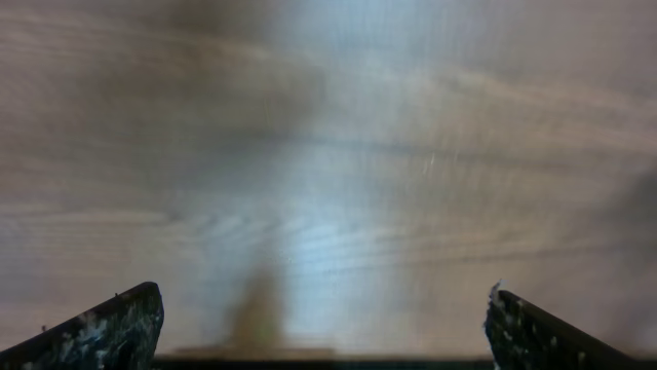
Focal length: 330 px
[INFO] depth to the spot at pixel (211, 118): 28.5 cm
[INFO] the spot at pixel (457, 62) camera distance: 28.8 cm
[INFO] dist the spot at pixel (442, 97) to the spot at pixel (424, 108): 1.9 cm
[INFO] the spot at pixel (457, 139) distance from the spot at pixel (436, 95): 5.0 cm
